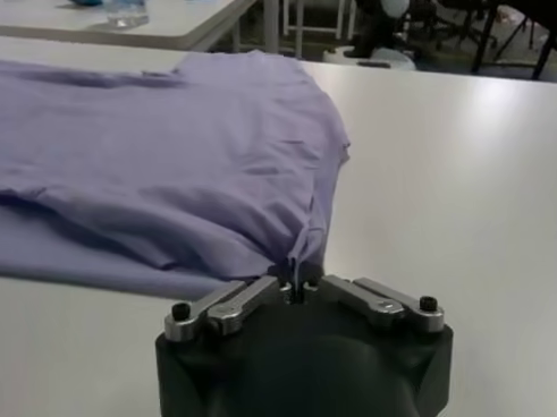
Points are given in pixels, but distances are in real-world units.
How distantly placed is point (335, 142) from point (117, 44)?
0.469 m

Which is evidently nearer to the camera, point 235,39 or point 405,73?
point 405,73

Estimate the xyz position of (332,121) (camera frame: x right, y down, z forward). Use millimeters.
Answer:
(52, -82, 352)

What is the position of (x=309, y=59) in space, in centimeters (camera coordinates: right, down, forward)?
(24.5, -117.0, 295.1)

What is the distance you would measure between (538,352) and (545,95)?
1.295 ft

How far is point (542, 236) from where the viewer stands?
252mm

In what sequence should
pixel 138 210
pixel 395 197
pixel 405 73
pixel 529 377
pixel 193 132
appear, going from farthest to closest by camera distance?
pixel 405 73
pixel 193 132
pixel 395 197
pixel 138 210
pixel 529 377

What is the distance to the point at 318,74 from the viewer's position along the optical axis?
48.8 cm

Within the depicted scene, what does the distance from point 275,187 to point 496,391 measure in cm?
17.9

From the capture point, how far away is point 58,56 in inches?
20.62

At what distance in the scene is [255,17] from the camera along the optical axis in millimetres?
3722

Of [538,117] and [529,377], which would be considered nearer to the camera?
[529,377]

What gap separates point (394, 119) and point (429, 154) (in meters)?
0.072

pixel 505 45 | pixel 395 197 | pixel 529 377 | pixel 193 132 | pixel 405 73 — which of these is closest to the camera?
pixel 529 377

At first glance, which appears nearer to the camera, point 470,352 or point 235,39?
point 470,352

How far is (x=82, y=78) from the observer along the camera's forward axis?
441 mm

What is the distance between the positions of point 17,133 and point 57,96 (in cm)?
8.1

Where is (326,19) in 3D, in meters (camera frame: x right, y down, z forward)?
(0.482, -1.886, 3.739)

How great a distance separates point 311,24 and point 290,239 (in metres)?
3.827

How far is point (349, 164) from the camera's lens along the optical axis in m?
0.323

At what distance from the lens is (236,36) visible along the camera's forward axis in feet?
10.567

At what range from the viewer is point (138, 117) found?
1.215 feet

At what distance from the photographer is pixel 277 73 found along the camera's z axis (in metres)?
0.461
